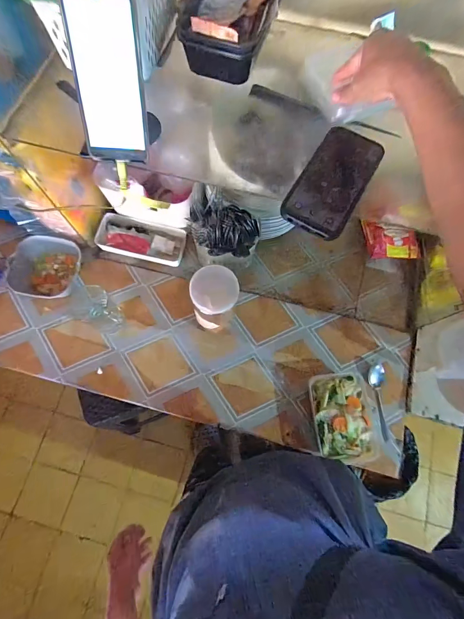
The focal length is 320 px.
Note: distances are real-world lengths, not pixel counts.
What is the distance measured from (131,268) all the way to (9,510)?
1.295 m

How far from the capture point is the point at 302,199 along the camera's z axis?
1.296 ft

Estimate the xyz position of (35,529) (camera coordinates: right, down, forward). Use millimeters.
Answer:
(-809, 903, 1303)

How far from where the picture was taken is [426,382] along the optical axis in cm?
67.3

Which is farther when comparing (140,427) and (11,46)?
(140,427)

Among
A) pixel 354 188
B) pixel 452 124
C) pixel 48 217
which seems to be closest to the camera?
pixel 452 124

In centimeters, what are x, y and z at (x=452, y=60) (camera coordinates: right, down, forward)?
(34.3, -38.7, 49.3)

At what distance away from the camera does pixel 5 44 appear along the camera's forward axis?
0.506 metres

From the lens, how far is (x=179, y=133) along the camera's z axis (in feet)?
2.148

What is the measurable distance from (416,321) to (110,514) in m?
1.353

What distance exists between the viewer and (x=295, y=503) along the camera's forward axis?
14.69 inches

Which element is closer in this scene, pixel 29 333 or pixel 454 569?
pixel 454 569

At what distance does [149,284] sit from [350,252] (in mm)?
498

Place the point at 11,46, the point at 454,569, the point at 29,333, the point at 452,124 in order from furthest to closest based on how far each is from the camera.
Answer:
the point at 29,333 → the point at 11,46 → the point at 452,124 → the point at 454,569

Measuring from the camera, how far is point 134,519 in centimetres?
126.6

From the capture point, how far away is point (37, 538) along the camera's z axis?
4.225 feet

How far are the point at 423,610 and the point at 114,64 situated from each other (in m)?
0.534

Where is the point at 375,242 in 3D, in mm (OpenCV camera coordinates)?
(352, -165, 779)

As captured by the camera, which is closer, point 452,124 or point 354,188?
point 452,124

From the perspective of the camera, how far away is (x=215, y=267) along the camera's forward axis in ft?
1.917

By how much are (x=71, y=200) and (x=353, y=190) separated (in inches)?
20.57

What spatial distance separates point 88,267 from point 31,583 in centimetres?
133.4

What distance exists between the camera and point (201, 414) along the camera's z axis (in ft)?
2.279
